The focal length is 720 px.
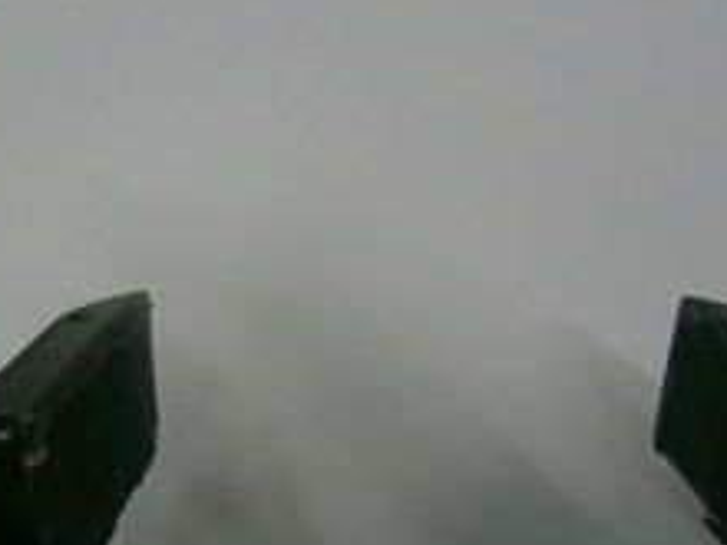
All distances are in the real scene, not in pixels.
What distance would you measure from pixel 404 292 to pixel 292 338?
0.024 metres

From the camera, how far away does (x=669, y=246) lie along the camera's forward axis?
15.4 cm

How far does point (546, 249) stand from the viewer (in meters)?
0.150

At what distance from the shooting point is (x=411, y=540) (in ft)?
0.363

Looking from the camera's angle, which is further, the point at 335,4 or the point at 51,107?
the point at 335,4

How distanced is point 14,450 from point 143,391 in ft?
0.087

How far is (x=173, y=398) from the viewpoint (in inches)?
4.80

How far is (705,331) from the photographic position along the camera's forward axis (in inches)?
3.46

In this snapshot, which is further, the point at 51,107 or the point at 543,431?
the point at 51,107

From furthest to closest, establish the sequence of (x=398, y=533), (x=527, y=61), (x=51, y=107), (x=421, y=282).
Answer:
(x=527, y=61) > (x=51, y=107) > (x=421, y=282) > (x=398, y=533)

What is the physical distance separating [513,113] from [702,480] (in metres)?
0.108

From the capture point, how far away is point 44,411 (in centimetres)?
6.3

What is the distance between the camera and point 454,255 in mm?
147

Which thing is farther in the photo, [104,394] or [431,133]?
[431,133]

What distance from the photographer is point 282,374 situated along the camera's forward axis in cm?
12.7

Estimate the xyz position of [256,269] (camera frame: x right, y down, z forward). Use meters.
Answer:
(-0.021, -0.001, 0.140)

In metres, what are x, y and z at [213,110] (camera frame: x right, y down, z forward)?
(-0.035, -0.037, 0.167)

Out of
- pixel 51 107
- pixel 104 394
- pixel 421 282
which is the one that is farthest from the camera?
pixel 51 107

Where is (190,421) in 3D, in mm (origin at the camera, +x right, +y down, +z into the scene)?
(-29, 25, 120)

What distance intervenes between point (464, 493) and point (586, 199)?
7.5 cm

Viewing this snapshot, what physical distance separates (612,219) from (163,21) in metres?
0.122

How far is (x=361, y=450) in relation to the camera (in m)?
0.119

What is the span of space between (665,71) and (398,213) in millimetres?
91
